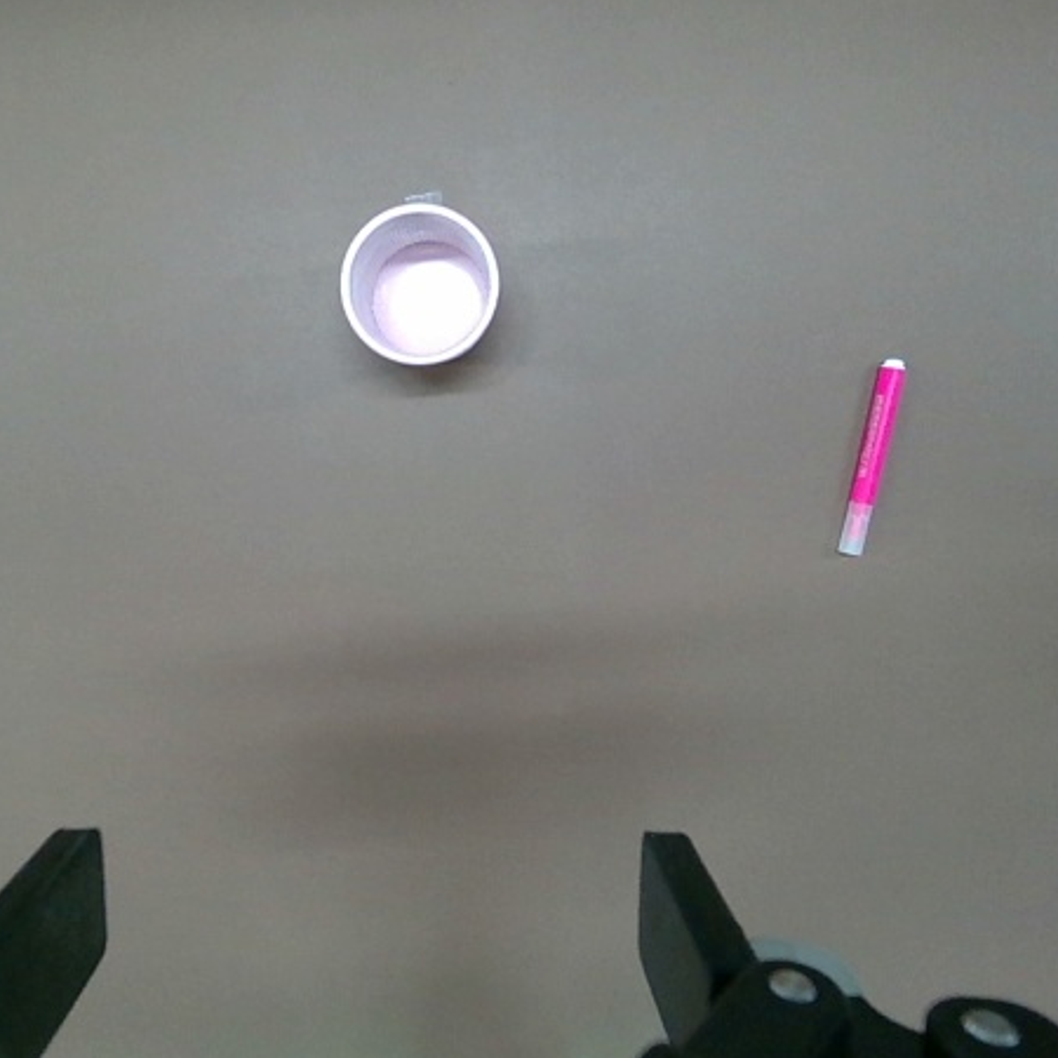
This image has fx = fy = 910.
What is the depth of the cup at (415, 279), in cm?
58.0
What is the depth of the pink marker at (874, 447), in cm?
59.6
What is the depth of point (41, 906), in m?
0.127
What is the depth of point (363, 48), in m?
0.582
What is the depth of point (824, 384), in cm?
60.1
